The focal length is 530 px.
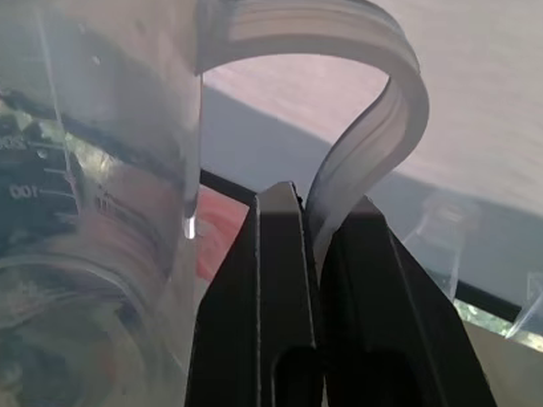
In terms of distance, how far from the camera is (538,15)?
2.039ft

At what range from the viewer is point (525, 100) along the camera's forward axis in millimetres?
694

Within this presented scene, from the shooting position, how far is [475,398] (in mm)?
62

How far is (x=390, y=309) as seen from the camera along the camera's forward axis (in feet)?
0.218

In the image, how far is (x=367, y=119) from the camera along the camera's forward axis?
8.1 cm

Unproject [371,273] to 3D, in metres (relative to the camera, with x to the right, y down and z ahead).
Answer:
(0.013, 0.009, 0.070)

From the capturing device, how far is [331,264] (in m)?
0.074

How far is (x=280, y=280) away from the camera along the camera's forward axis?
68 millimetres

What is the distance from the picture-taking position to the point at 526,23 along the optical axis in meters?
0.630

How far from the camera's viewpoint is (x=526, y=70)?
0.664 metres

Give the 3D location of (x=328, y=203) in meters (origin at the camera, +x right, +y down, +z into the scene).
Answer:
(0.008, 0.000, 0.078)
